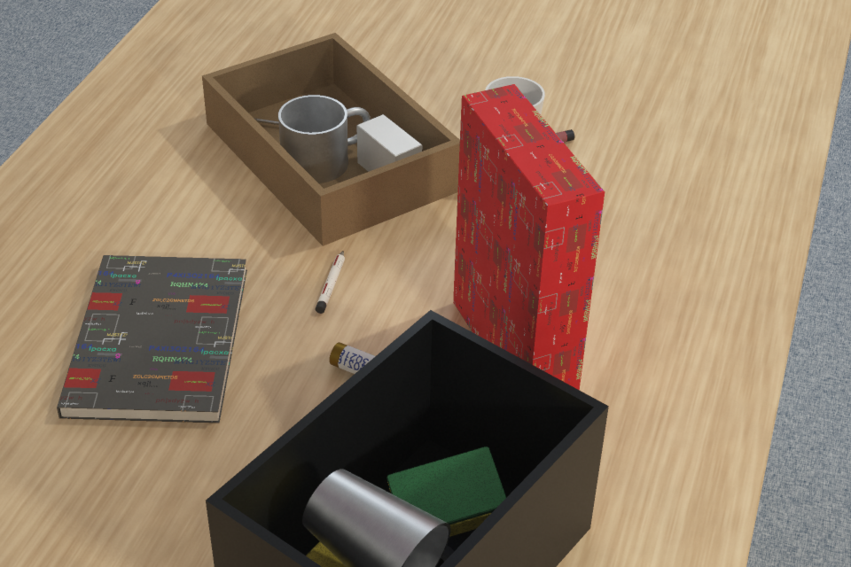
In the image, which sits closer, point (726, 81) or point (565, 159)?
point (565, 159)

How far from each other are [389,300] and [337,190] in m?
0.145

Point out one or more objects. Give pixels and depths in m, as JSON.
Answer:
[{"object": "battery", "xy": [348, 358], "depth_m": 1.481}, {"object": "cup", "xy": [372, 525], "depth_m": 1.144}]

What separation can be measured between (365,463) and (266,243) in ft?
1.368

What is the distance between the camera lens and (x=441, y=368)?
4.412 ft

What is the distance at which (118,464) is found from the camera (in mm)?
1394

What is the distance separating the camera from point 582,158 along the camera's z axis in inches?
70.83

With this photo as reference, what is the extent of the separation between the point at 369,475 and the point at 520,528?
0.214 meters

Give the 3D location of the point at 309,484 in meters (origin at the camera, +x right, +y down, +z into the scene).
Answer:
(-0.104, 0.181, 1.257)

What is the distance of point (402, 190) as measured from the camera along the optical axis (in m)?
1.680

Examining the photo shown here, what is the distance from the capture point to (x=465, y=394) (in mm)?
1342

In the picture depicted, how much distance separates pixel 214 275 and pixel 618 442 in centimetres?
49.6

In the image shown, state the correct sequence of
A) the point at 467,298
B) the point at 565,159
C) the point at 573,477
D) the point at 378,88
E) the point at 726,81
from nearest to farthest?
1. the point at 573,477
2. the point at 565,159
3. the point at 467,298
4. the point at 378,88
5. the point at 726,81

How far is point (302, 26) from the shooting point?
80.03 inches

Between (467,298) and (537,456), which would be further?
(467,298)

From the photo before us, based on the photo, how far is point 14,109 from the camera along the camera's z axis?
10.388 ft

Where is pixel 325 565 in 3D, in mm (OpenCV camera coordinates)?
(-88, 248, 1224)

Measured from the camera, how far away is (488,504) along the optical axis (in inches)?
47.97
